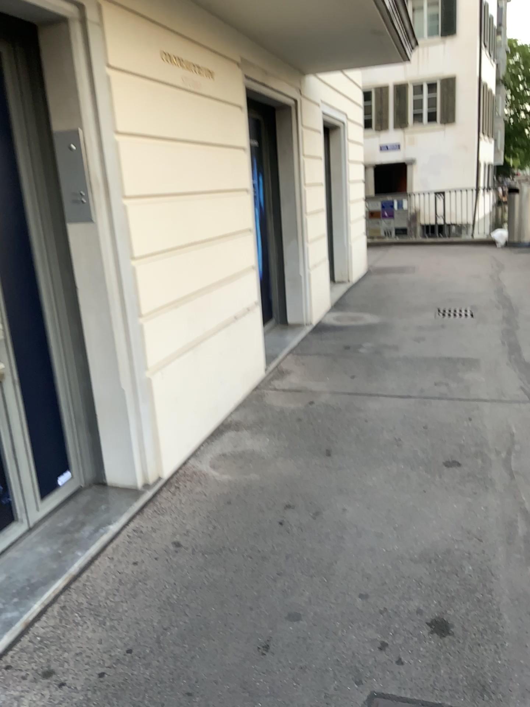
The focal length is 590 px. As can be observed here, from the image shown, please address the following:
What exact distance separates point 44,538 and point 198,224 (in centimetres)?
188

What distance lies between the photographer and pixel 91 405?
2.89m

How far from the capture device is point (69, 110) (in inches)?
98.8

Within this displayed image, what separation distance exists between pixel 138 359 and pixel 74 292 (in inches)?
16.7

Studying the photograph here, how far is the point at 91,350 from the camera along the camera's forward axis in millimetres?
2781

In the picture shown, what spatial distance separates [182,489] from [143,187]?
1472 millimetres

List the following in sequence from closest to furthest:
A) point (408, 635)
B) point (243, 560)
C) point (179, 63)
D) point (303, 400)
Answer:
point (408, 635), point (243, 560), point (179, 63), point (303, 400)

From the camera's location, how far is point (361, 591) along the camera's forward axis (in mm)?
2127

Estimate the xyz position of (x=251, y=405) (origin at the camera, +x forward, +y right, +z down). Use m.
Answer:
(3.97, -0.10, 0.37)

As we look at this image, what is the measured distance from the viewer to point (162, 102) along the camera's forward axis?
2.98 meters

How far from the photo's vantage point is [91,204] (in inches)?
101

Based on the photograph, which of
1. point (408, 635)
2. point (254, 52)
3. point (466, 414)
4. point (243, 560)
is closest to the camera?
point (408, 635)

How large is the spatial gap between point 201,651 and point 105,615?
0.40 metres

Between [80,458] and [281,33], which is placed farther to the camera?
[281,33]

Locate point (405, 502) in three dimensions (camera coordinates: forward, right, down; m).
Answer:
(2.67, 0.63, 0.68)

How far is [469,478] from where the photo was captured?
112 inches

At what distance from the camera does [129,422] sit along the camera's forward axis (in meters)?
2.89

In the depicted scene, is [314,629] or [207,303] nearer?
[314,629]

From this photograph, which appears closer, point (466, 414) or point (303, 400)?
point (466, 414)

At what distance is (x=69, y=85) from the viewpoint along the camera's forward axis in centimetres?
247

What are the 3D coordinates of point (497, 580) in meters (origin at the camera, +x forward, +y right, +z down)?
(2.14, 0.83, 0.83)

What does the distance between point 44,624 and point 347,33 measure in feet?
13.5

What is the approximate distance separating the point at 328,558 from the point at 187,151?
2249 mm
